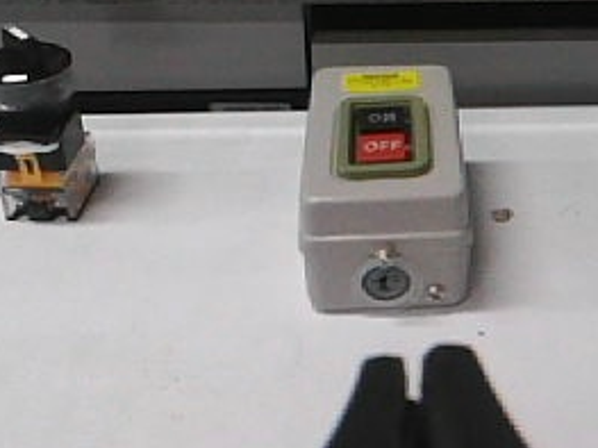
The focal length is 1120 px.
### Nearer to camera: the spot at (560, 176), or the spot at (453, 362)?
spot at (453, 362)

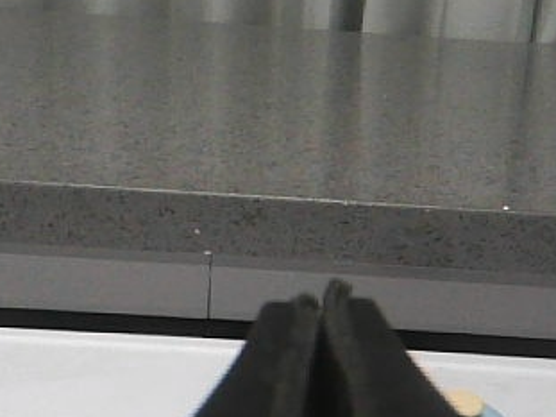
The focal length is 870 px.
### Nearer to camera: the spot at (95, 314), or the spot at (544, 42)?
spot at (95, 314)

